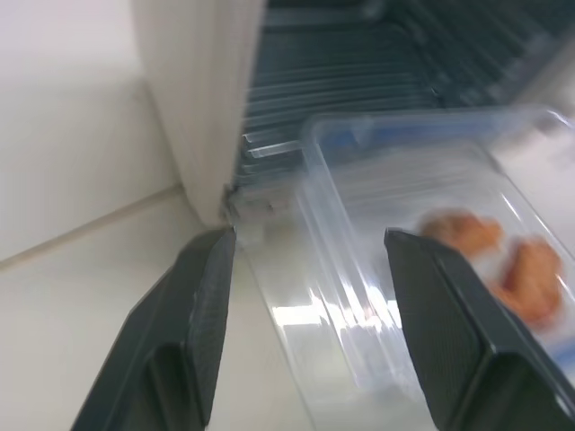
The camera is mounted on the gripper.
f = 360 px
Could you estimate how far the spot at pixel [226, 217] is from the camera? 23 centimetres
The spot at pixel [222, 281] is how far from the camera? 8 centimetres
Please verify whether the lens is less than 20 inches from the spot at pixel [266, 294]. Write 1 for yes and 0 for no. 1
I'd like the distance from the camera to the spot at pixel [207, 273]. 7 centimetres
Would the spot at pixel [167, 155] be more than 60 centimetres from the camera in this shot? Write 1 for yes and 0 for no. 0
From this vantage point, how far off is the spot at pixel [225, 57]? 13 centimetres
